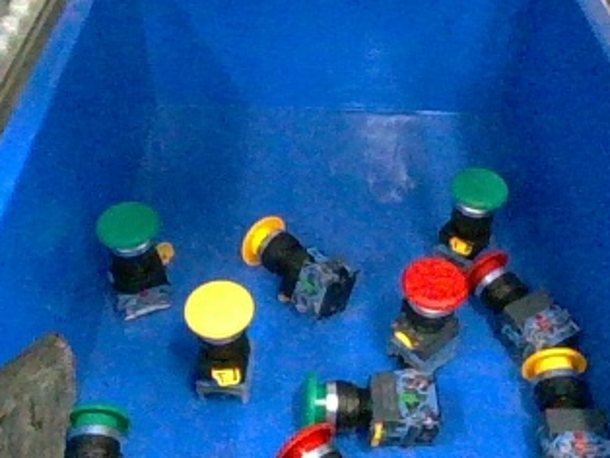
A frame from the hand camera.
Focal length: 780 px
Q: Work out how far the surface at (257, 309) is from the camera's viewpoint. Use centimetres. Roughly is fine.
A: Looks like 53cm.
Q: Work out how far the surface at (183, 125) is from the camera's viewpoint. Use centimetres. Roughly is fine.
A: Looks like 69cm.
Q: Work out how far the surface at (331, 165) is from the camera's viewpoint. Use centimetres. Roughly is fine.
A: Looks like 66cm.
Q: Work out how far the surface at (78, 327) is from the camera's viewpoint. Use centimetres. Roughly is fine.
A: Looks like 47cm.
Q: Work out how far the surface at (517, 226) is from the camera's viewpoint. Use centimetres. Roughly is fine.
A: Looks like 60cm.
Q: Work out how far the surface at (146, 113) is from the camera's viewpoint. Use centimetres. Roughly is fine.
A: Looks like 67cm.
